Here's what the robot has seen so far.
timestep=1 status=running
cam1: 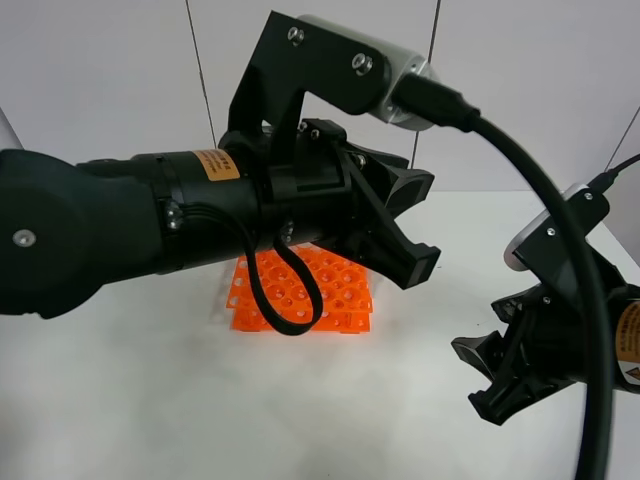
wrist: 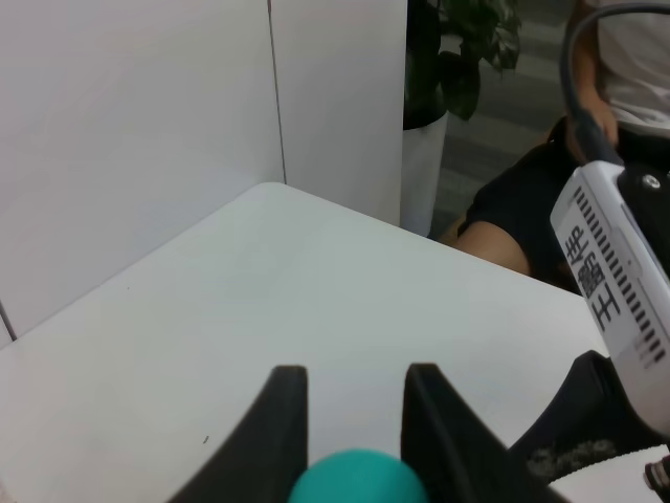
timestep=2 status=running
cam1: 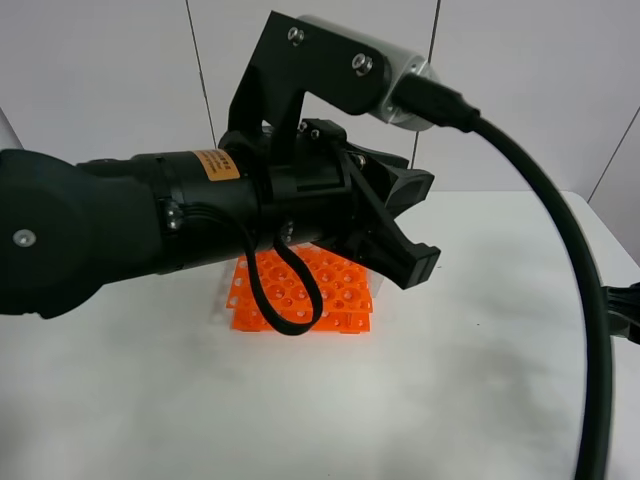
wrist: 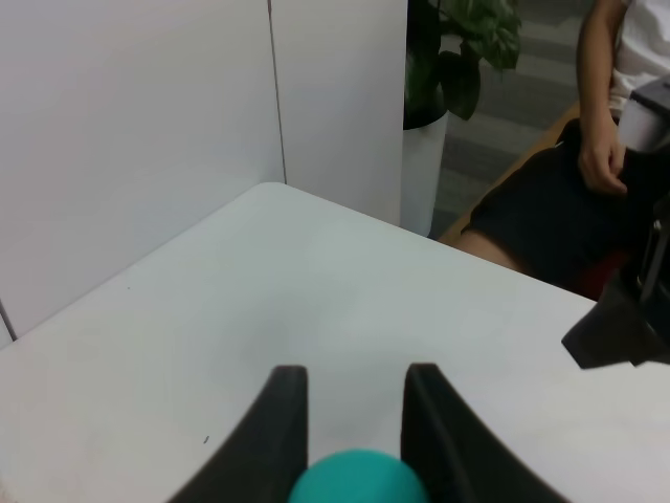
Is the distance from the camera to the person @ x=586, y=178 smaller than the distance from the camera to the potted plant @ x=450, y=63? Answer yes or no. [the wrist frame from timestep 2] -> Yes.
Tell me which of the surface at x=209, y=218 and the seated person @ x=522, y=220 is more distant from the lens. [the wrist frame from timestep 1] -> It would be the seated person @ x=522, y=220.
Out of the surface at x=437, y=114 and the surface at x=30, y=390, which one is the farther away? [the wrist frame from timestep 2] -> the surface at x=437, y=114
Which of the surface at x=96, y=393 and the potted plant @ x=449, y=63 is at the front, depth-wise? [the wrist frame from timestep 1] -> Should be the surface at x=96, y=393.
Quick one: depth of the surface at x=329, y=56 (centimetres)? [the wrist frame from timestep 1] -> Estimated at 81.4 cm.
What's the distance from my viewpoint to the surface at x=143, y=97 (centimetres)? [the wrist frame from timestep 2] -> Roughly 58.7 cm from the viewpoint.
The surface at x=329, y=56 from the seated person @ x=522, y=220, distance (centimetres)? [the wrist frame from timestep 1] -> Around 34.6 cm, point to point.
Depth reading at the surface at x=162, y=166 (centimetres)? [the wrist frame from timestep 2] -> The camera is 63.6 cm from the surface at x=162, y=166.
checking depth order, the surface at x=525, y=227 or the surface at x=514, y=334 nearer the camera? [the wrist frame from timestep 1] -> I'd say the surface at x=514, y=334.
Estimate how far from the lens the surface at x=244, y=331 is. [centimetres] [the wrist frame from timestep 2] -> 57.4 cm.
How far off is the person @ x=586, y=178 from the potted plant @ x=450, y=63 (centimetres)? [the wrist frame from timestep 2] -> approx 70.4 cm
